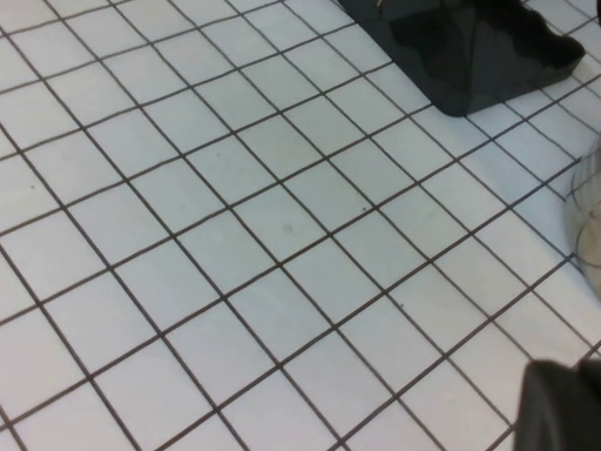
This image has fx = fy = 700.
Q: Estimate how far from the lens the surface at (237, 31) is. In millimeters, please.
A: about 540 mm
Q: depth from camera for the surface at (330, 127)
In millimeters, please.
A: about 494 mm
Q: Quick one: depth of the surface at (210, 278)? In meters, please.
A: about 0.394 m
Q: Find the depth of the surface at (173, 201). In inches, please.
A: about 16.7 in
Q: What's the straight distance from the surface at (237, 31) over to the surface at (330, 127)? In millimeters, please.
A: about 115 mm
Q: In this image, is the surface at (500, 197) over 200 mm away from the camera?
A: yes
